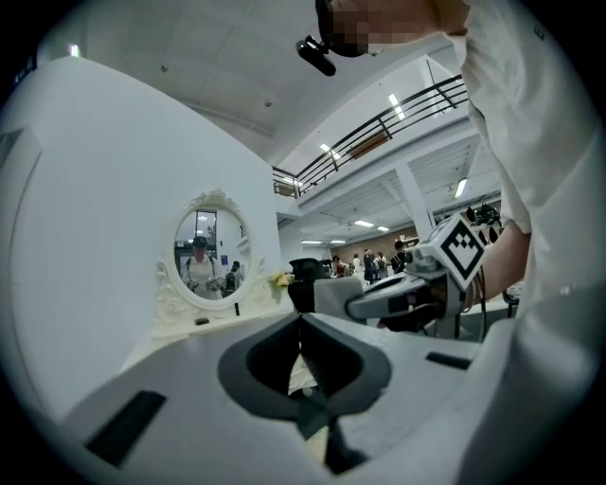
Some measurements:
Behind the spot at (313, 260), at a greater camera distance, sits the spot at (328, 118), by 223 cm.
Given the spot at (287, 163) and the spot at (278, 296), the farther one from the lens is the spot at (287, 163).
Ranking the spot at (202, 226) and the spot at (260, 118) by depth, the farther comes out as the spot at (260, 118).
